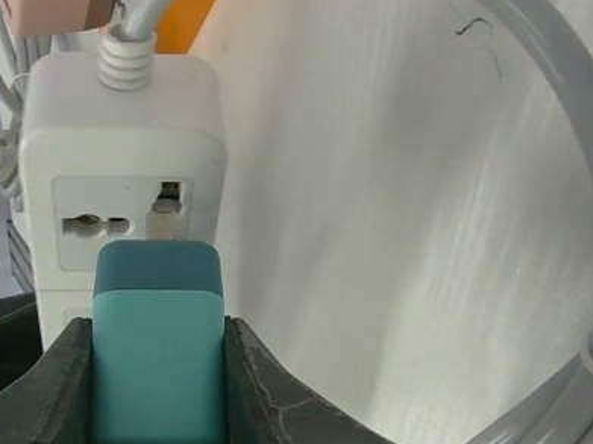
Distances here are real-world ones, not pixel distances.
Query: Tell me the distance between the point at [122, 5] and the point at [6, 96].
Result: 3.9 inches
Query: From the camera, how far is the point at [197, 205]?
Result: 6.2 inches
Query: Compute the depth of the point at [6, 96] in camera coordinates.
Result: 13.3 inches
